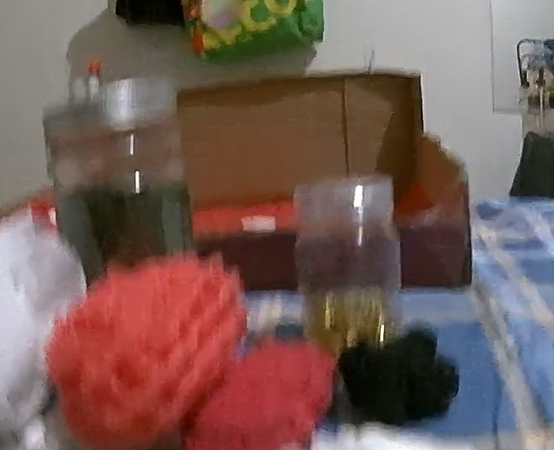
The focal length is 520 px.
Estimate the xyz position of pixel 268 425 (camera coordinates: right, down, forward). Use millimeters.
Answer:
(-3, 58, 143)

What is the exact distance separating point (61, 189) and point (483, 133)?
1345mm

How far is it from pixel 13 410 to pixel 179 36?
1.39m

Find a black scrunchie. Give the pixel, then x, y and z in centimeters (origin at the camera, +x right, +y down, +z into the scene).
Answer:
[403, 373], at (4.3, 5.0, 16.7)

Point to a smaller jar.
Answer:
(346, 261)

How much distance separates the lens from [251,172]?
55.6 centimetres

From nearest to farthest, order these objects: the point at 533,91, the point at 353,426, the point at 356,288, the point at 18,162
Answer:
the point at 353,426 → the point at 356,288 → the point at 533,91 → the point at 18,162

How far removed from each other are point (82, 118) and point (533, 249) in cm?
31.5

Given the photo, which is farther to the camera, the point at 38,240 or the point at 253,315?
the point at 253,315

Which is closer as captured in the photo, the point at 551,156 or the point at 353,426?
the point at 353,426

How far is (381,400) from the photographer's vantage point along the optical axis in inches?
6.58

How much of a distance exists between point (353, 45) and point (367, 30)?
0.06 m

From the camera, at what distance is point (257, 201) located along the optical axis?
563 millimetres

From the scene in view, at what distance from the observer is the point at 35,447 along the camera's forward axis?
0.16 m

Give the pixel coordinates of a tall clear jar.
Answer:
(118, 178)

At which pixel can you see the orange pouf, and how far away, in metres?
[144, 359], 0.132 metres

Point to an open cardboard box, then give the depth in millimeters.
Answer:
[309, 128], 537 millimeters

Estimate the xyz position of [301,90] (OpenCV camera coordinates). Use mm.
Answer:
(22, -141, 530)

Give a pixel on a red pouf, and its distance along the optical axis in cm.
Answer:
(259, 413), 14.7 cm

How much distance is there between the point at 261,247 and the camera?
0.970ft

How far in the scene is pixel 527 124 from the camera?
4.342ft

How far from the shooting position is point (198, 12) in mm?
1220

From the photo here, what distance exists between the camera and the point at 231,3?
120.1 centimetres
